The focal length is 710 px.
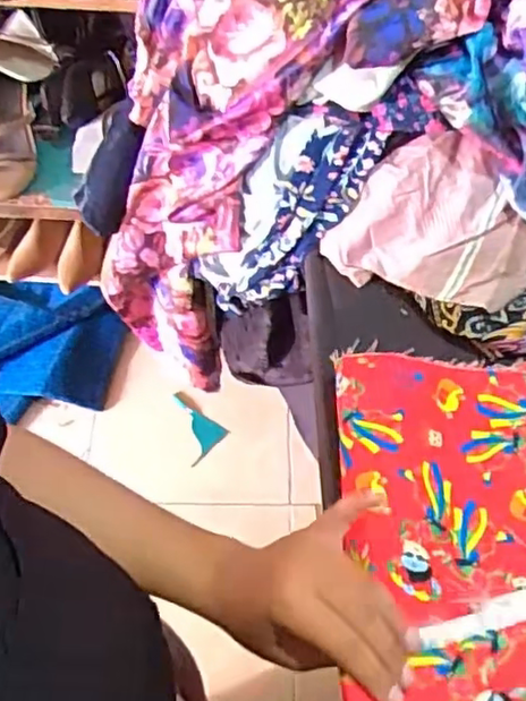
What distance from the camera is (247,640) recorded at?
428mm

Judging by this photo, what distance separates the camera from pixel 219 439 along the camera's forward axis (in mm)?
1494

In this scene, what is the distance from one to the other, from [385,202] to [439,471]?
0.727 ft

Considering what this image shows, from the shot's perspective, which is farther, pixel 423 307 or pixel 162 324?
pixel 162 324

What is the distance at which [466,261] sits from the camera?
1.812 feet

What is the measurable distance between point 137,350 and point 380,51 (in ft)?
3.620

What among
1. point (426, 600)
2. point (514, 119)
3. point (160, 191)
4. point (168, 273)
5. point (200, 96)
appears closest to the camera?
point (426, 600)

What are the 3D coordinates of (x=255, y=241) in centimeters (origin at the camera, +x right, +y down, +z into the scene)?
(-0.7, -10.1, 64.6)

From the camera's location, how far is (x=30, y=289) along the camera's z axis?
5.026ft

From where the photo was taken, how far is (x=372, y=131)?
1.815 feet

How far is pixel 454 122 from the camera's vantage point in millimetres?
517

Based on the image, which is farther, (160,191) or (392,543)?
(160,191)

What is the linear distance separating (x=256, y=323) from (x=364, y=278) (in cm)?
23.1

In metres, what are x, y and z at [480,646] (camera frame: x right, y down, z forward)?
(0.123, 0.167, 0.423)

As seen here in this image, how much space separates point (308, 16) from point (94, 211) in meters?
0.332

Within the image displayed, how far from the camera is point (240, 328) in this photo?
85.0cm

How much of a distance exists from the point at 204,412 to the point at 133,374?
7.06 inches

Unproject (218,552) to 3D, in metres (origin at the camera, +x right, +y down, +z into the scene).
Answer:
(-0.029, 0.127, 0.465)

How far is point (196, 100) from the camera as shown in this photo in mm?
604

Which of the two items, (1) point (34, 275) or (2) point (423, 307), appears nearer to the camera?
(2) point (423, 307)

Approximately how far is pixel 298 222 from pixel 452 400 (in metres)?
0.201

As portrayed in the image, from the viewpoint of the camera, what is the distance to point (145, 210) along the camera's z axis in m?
0.748

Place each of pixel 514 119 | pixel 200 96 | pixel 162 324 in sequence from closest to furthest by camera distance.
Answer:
1. pixel 514 119
2. pixel 200 96
3. pixel 162 324
